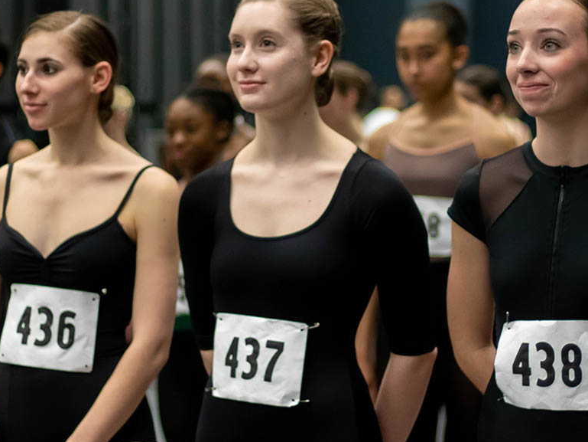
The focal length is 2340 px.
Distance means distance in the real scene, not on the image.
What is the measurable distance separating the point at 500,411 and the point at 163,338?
0.89 metres

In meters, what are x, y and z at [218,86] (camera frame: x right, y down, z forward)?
(-0.25, -0.44, 7.65)

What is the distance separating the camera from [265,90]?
386 centimetres

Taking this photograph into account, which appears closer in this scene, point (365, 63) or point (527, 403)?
point (527, 403)

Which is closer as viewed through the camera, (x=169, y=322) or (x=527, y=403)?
(x=527, y=403)

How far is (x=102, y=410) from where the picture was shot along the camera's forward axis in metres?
4.19

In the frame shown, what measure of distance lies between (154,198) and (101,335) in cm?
28

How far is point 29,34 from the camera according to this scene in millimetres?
4617

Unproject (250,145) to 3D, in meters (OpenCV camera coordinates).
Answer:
(-0.08, -0.13, 4.10)

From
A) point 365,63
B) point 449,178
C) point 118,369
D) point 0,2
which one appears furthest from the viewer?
point 365,63

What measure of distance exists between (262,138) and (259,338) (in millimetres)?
407

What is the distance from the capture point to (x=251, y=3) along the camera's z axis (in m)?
3.94

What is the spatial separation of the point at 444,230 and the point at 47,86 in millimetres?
2737

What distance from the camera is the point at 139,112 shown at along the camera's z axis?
47.7ft

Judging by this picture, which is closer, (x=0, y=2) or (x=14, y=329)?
(x=14, y=329)

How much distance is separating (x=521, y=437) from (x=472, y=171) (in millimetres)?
492

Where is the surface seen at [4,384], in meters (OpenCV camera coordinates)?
(-0.54, 0.31, 4.39)

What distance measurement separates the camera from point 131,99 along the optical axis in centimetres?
1401

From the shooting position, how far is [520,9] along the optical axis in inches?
144

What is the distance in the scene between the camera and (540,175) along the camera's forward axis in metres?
3.69

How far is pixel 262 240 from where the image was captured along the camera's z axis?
382 centimetres

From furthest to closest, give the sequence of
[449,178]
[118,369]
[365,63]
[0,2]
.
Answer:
[365,63] > [0,2] > [449,178] > [118,369]

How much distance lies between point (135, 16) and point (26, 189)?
10153 millimetres
